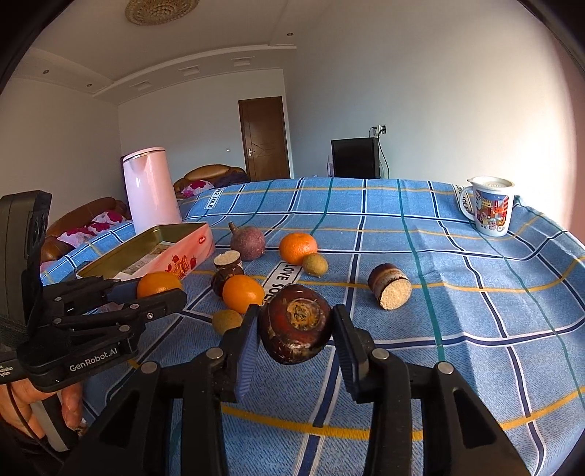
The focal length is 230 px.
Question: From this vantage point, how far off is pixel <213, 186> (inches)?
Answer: Depth: 133.8 in.

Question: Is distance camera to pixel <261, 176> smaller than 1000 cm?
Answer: Yes

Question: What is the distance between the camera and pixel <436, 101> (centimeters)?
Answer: I'd estimate 92.3 cm.

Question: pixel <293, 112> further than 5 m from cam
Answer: No

